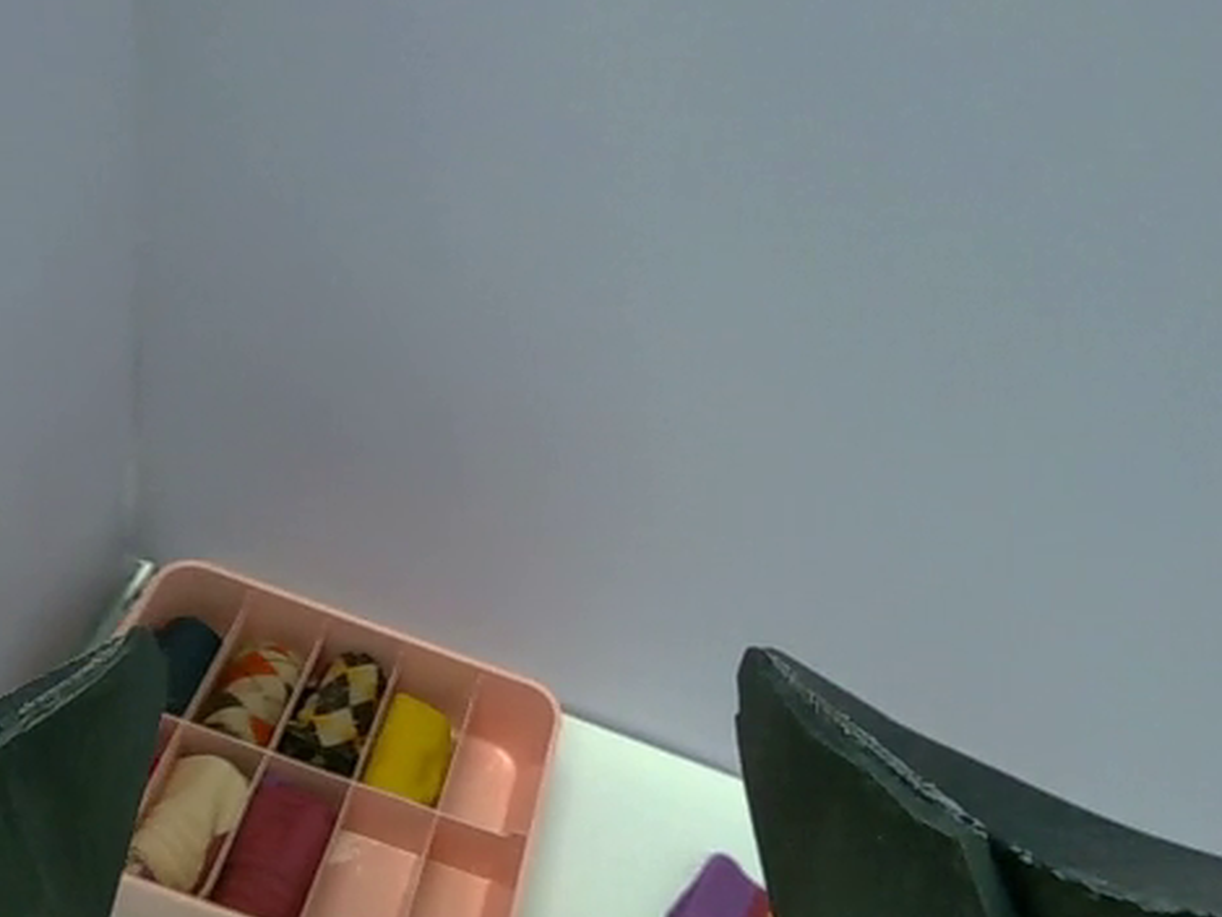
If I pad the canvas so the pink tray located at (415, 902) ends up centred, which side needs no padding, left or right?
right
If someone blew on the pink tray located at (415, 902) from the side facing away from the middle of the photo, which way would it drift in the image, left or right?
right
